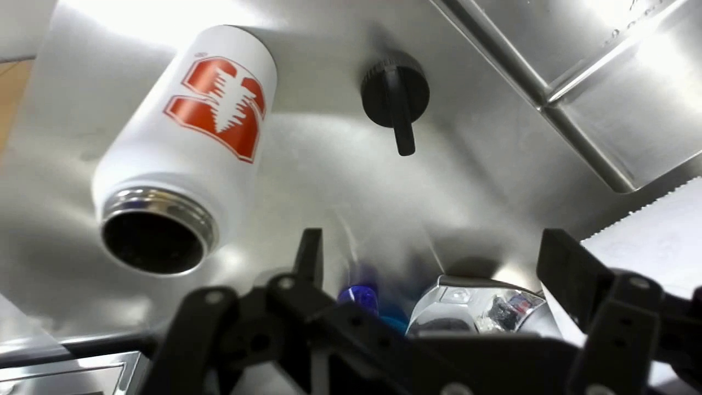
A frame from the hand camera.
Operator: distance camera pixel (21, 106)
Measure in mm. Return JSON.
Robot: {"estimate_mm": 417}
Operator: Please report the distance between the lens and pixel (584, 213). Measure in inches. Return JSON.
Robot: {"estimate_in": 22.2}
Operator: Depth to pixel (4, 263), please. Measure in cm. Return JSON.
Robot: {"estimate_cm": 57.5}
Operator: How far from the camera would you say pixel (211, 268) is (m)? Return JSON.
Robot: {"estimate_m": 0.603}
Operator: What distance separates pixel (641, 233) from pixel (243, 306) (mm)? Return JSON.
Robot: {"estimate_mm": 483}
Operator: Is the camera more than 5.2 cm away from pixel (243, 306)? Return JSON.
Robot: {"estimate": true}
